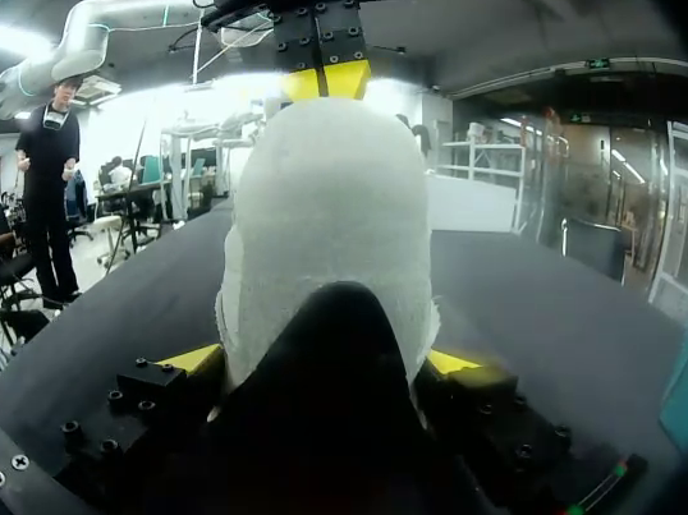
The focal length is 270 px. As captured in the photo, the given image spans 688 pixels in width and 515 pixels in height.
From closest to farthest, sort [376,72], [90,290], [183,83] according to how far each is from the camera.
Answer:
[90,290], [183,83], [376,72]

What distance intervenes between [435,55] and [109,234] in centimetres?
554.9

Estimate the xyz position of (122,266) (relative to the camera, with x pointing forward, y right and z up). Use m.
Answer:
(0.236, -0.256, -0.011)

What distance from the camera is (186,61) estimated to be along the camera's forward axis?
2.99 meters

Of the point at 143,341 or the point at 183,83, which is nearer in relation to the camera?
the point at 143,341

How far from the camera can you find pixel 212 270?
25.0cm

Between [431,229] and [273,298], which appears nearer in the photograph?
[273,298]

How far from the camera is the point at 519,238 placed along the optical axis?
1.588 feet

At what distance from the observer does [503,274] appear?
0.931 feet

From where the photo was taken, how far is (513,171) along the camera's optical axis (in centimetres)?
291.9

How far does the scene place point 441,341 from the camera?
16.2cm

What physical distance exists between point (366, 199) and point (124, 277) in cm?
27.0

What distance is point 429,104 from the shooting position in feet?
14.59

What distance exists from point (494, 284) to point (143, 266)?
1.254ft

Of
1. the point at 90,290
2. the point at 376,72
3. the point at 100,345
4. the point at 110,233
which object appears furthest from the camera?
the point at 376,72

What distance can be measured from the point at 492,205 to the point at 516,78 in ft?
13.63

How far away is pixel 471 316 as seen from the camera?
19.2 cm

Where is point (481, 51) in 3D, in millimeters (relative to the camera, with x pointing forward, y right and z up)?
(2739, 2128, 3008)

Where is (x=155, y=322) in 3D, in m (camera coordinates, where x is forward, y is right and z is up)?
(0.152, -0.131, -0.047)

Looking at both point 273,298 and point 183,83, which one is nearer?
point 273,298

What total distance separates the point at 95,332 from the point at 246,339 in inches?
5.98

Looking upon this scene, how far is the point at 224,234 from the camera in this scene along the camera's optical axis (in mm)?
381

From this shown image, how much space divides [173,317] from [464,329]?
0.21 meters
